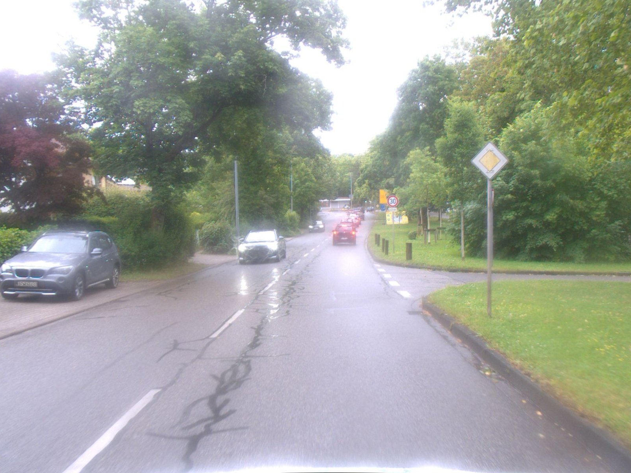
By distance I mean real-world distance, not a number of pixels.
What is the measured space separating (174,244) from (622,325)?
17.4 metres

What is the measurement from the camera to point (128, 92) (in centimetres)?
2057

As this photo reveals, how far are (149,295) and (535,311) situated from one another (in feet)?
32.0

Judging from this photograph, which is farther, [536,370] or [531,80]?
[531,80]

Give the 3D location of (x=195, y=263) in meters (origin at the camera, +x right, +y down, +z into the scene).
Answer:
(-5.17, 1.13, 27.62)

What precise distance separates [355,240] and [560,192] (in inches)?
796

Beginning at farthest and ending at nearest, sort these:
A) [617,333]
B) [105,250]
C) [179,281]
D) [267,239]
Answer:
[267,239] → [179,281] → [105,250] → [617,333]

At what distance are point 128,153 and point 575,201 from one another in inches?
750

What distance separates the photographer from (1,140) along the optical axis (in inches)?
806

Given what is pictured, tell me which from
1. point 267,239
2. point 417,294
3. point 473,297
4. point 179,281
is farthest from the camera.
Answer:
point 267,239

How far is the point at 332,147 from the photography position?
174 feet

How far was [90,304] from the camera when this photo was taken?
14.4 meters

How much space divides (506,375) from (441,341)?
1962 mm

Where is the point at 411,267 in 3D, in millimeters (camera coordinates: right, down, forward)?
(3821, 1166, 25156)

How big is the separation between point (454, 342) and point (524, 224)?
71.7 ft

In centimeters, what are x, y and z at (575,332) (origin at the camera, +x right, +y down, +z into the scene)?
(336, 118, 815)

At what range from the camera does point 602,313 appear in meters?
9.63

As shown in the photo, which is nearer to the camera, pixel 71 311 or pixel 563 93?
pixel 71 311

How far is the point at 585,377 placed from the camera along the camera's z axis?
5716mm

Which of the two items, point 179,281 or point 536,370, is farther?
point 179,281

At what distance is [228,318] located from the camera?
35.6 ft

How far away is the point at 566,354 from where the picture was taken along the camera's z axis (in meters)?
6.82

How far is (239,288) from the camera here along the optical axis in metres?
16.5
